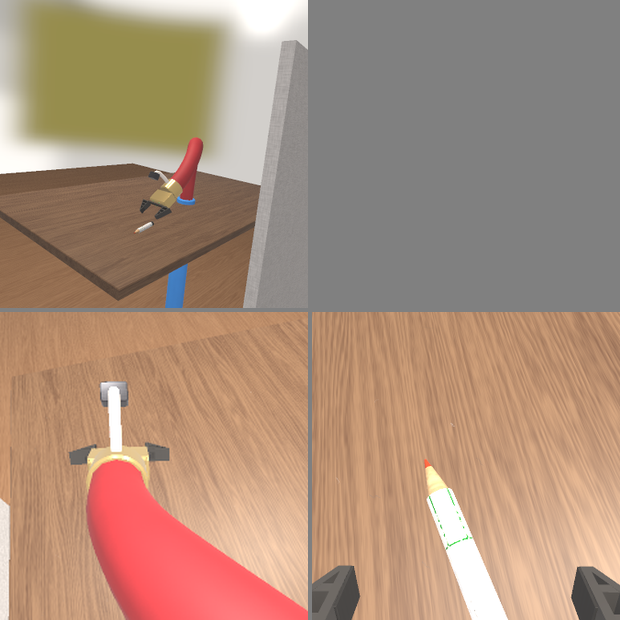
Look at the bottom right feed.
Question: How far off is the marker at pixel <463, 554> from whoever took this picture? (in mm) Format: JSON
Answer: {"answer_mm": 163}

Question: How far off is pixel <469, 566> from whoever took this picture? (in mm) Format: JSON
Answer: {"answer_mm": 160}

Question: How far off is pixel <466, 368> from whoever took this picture? (in mm) Format: JSON
Answer: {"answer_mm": 238}

Question: How far off is pixel <426, 607> from whoever took this picture? (in mm) Format: JSON
Answer: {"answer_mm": 168}

Question: How far off is pixel <599, 457> from whoever took this picture? (in mm) Format: JSON
Answer: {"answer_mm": 199}

Question: How far off is pixel <333, 366> from whoever took this picture? (in mm) Format: JSON
Answer: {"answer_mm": 250}

Question: How far away does pixel <435, 542> sit from the point where this was shot? (in mm) Format: JSON
Answer: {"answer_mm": 183}

